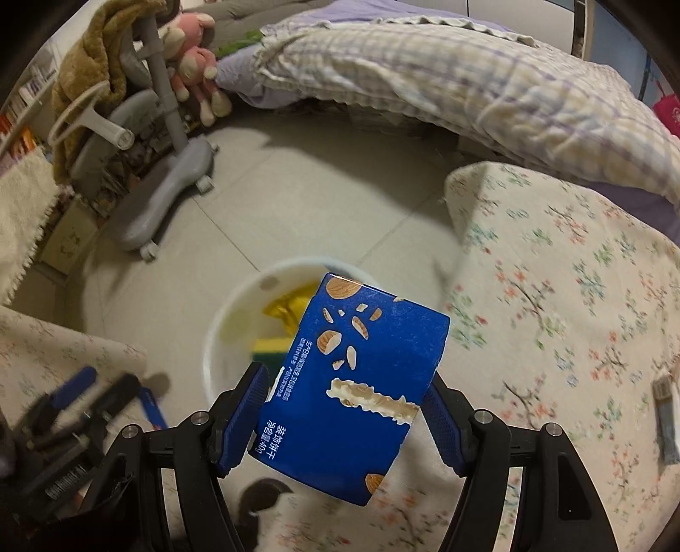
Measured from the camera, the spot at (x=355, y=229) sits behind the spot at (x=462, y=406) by 55 cm.
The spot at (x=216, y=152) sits 95 cm from the camera.
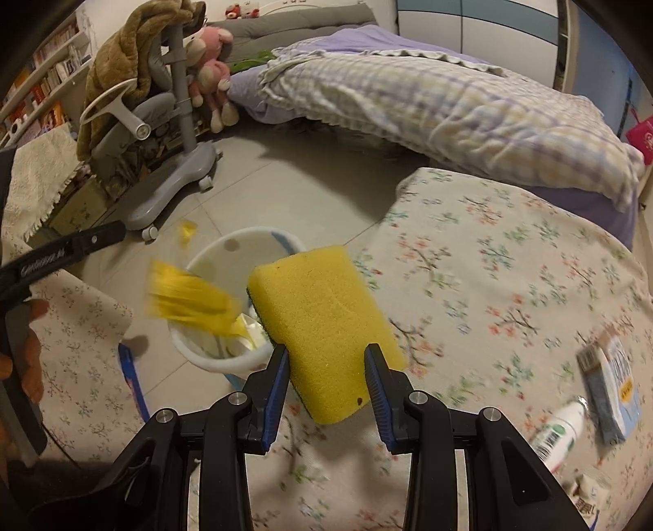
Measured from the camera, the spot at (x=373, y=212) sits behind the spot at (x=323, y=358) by 61 cm.
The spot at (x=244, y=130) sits 126 cm from the camera.
